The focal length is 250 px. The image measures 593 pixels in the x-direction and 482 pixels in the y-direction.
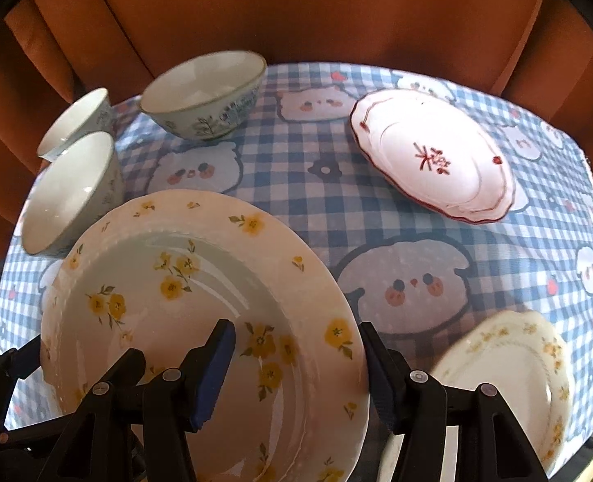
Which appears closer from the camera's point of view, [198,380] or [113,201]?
[198,380]

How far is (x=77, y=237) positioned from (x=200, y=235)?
11.7cm

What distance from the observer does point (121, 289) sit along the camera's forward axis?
0.392ft

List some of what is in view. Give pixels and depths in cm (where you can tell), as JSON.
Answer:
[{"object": "red-rimmed scalloped plate", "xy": [430, 153], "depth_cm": 22.1}, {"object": "cream plate", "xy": [512, 374]}]

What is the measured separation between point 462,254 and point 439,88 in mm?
287

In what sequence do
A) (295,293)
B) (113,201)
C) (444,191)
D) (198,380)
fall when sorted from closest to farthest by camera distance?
(198,380)
(295,293)
(113,201)
(444,191)

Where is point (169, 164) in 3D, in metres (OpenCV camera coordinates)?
(-0.131, -0.082, 0.231)

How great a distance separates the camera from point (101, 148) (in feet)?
0.536

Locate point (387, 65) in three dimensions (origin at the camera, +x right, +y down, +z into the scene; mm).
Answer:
(141, -276, 305)

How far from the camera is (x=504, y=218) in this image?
0.200 metres

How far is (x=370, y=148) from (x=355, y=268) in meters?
0.096

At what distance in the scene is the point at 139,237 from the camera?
0.112m

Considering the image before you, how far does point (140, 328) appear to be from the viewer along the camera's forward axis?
11.9 centimetres

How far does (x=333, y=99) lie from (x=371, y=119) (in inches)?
3.18

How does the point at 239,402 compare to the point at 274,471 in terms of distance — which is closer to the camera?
the point at 274,471

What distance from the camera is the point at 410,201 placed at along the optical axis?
0.202 meters

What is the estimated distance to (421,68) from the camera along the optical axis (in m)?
0.295

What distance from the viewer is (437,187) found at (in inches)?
7.99
